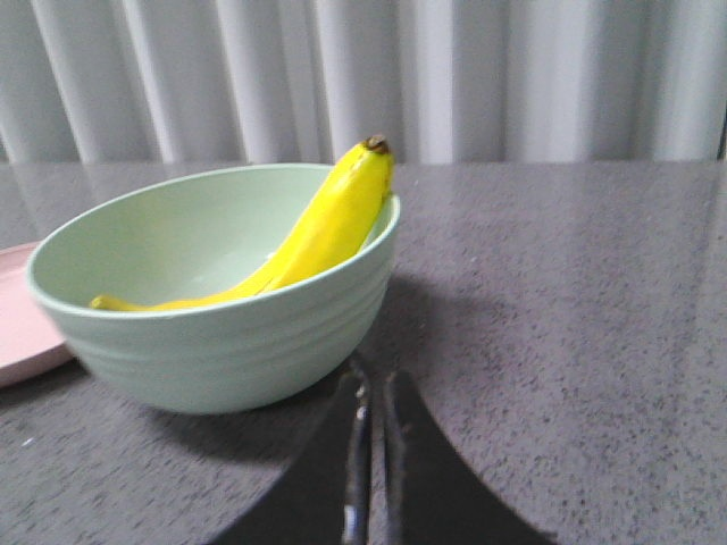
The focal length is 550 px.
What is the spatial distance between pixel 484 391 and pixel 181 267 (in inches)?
8.65

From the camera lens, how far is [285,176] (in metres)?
0.393

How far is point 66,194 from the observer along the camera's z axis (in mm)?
725

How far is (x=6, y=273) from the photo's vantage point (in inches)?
19.00

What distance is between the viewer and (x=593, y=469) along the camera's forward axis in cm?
25.4

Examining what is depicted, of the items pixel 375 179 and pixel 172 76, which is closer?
pixel 375 179

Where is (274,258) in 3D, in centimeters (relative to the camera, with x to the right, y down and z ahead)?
(-5.7, -0.1, 33.8)

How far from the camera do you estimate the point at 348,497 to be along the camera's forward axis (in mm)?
71

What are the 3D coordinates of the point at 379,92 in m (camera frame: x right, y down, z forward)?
(0.015, -0.209, 0.691)

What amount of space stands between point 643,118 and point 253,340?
561 millimetres

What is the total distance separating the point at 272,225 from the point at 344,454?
331 millimetres

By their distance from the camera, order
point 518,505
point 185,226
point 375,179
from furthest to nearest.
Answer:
1. point 185,226
2. point 375,179
3. point 518,505

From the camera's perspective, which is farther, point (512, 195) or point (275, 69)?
point (275, 69)

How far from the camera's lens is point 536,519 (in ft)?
0.767

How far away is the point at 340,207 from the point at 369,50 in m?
0.418

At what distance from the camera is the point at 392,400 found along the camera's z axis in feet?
0.319

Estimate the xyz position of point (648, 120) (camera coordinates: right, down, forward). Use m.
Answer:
(0.312, -0.156, 0.625)

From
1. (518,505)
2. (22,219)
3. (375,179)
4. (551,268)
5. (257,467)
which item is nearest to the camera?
(518,505)

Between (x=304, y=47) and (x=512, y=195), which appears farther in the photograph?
(x=304, y=47)

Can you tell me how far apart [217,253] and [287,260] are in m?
0.095

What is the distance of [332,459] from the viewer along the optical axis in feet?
0.264

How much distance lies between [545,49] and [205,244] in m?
0.436

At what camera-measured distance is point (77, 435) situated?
1.008 feet
